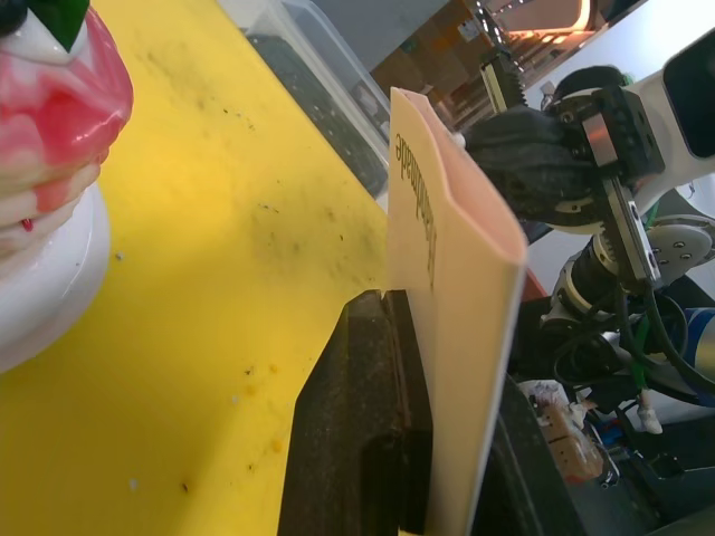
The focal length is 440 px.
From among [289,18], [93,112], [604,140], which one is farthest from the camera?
[289,18]

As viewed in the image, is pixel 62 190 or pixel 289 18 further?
pixel 289 18

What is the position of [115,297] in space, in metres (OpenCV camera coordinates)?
(-0.089, 0.011, 0.160)

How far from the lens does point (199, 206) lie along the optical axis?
0.225m

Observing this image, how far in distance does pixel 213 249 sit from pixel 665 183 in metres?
0.203

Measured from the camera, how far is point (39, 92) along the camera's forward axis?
9.3cm

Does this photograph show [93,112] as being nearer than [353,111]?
Yes

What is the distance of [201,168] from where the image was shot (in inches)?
9.56

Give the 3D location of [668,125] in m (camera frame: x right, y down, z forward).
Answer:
(0.122, -0.056, 0.171)

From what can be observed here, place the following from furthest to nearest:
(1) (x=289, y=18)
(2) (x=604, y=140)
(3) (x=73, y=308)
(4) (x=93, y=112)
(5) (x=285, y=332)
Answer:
1. (1) (x=289, y=18)
2. (5) (x=285, y=332)
3. (2) (x=604, y=140)
4. (3) (x=73, y=308)
5. (4) (x=93, y=112)

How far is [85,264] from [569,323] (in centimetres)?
31.6

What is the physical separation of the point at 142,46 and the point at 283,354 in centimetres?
20.4

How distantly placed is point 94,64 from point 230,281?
0.121 m

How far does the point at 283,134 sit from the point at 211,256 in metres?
0.170

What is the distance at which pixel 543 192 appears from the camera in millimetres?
164

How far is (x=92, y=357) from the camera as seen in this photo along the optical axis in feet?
0.468

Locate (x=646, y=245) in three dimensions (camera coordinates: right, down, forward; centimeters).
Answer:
(11.1, -0.9, 16.8)

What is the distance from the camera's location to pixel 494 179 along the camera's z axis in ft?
0.521

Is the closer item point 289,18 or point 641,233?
point 641,233

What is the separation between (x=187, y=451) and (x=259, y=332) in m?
0.070

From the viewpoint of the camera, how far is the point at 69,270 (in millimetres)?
137

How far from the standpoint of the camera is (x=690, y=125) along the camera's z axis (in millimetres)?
167

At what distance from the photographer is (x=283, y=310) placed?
0.233 m
